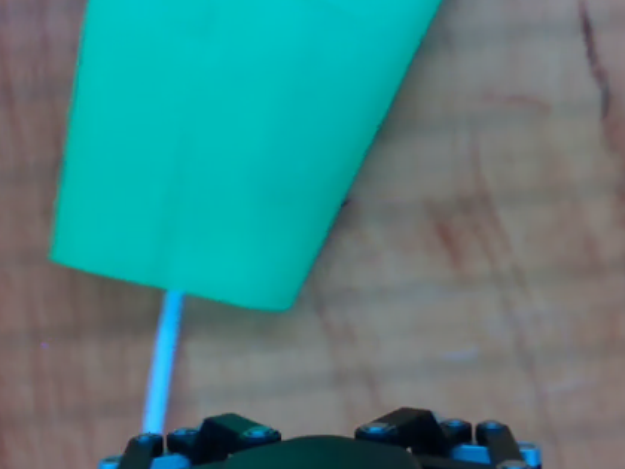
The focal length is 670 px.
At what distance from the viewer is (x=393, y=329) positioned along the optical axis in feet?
1.090

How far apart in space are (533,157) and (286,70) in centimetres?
12.7

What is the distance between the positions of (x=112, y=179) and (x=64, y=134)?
4.7 centimetres

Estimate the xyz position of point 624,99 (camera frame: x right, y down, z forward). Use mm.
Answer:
(151, -66, 326)

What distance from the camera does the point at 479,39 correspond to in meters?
0.329

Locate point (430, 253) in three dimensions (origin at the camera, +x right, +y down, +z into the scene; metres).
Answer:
(0.059, 0.010, 0.331)

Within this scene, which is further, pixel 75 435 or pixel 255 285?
pixel 75 435

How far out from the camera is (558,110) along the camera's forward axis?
0.328 metres

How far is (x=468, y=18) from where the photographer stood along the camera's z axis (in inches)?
12.94

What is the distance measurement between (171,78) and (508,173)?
0.166 m

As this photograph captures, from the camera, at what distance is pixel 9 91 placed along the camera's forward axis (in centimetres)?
33.8

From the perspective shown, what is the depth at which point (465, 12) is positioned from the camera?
329 millimetres

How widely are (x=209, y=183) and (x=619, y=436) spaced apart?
0.771ft

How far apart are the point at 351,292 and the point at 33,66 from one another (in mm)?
193

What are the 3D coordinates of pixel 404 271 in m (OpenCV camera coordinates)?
(0.045, 0.018, 0.332)

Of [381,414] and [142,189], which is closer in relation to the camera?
[142,189]

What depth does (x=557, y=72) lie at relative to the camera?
0.327 metres

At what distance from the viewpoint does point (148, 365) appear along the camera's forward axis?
33.7 cm

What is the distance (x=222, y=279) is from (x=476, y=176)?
133 mm

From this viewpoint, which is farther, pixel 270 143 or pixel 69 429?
pixel 69 429

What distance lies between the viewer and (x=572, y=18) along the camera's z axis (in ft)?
1.072
